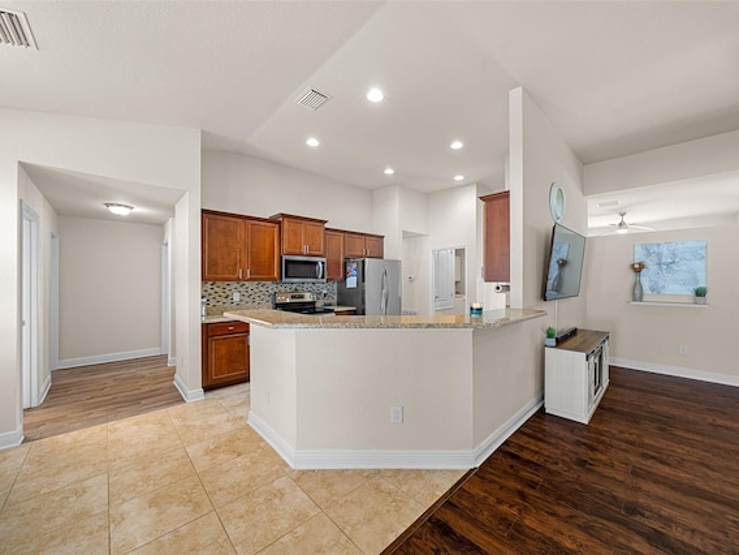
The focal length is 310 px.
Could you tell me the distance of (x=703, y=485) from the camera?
194 centimetres

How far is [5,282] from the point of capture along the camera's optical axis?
2.87 meters

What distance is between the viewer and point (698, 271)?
13.1 feet

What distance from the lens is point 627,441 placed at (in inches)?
98.5

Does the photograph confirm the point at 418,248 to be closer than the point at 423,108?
No

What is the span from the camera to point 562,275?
353cm

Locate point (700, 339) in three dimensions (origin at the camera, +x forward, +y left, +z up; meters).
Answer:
(3.93, -4.45, -0.83)

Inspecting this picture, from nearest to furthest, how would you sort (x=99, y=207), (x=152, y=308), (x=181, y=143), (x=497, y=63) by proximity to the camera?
(x=497, y=63) → (x=181, y=143) → (x=99, y=207) → (x=152, y=308)

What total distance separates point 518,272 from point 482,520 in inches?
82.1

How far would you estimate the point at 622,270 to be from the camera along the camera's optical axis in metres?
4.62

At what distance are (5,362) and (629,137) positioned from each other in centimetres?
690

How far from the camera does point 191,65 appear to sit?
2.64 meters

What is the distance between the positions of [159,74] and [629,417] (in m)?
5.29

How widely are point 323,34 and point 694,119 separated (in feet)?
13.3

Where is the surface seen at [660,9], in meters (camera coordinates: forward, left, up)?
(2.00, -1.98, 1.82)

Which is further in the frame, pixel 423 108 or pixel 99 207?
pixel 99 207

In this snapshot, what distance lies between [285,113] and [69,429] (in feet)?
12.4

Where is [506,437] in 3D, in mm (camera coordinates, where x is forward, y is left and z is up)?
(2605, -1183, -1361)

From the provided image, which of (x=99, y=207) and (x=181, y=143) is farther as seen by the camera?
(x=99, y=207)

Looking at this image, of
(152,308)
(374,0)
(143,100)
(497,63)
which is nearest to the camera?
(374,0)

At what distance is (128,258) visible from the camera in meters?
5.84

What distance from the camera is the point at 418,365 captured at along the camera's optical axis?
7.37 ft

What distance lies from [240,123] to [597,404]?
16.7ft
